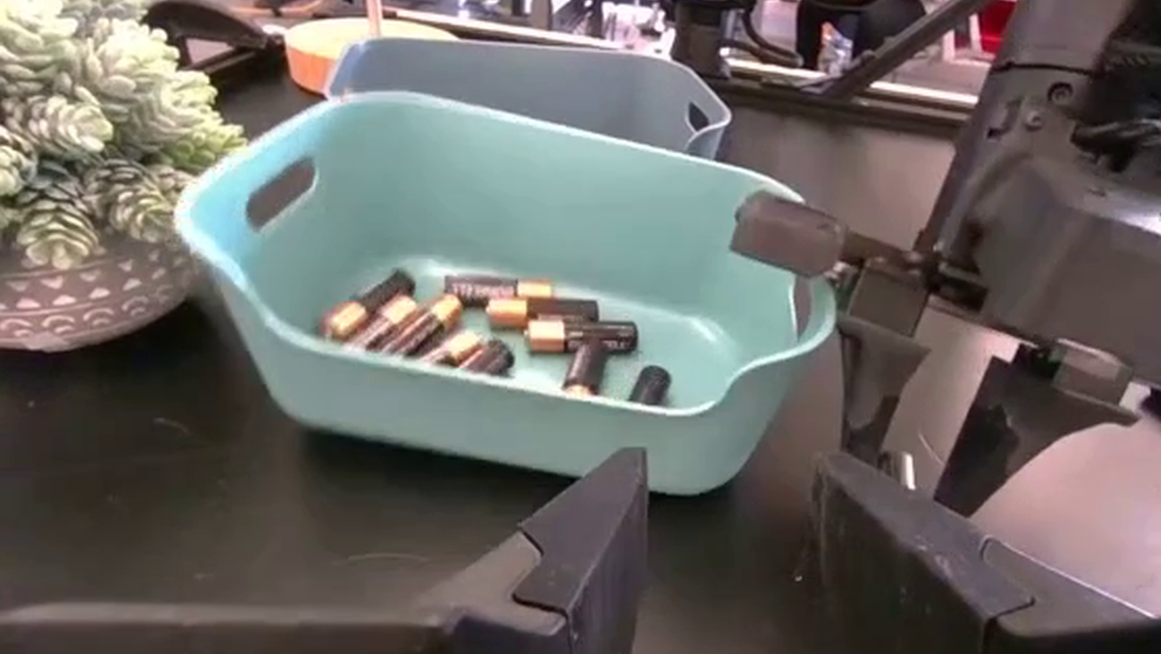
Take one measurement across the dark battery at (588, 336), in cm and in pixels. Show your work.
Real size ≈ 5.3 cm
Edge pixels: (527, 336), (637, 336)
Size in pixels = 637 − 527 = 110 px
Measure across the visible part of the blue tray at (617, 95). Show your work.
Real size ≈ 25.3 cm
Edge pixels: (347, 51), (728, 115)
Size in pixels = √((728 − 347)² + (115 − 51)²) = 386 px
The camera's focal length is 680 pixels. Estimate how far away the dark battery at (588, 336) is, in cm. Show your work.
Distance from the camera = focal length × real size ÷ size in pixels = 680 × 5.3 ÷ 110 = 32.8 cm
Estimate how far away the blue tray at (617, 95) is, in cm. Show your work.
Distance from the camera = focal length × real size ÷ size in pixels = 680 × 25.3 ÷ 386 = 44.6 cm
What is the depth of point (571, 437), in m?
0.248
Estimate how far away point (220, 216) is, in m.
0.246
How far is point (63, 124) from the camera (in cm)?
24.9
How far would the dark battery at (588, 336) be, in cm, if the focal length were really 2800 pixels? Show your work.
Distance from the camera = focal length × real size ÷ size in pixels = 2800 × 5.3 ÷ 110 = 134.9 cm
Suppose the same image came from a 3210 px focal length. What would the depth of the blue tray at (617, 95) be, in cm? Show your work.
Distance from the camera = focal length × real size ÷ size in pixels = 3210 × 25.3 ÷ 386 = 210.4 cm
